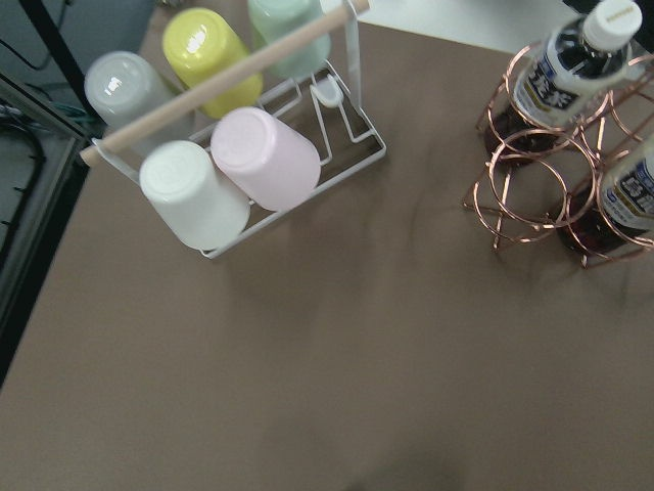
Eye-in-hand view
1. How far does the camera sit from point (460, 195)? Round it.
Approx. 54 centimeters
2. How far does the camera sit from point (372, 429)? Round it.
Approx. 49 centimeters
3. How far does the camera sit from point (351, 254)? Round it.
Approx. 54 centimeters
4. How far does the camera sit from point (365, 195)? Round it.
Approx. 56 centimeters
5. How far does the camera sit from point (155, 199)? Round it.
Approx. 36 centimeters
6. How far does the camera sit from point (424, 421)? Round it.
Approx. 49 centimeters
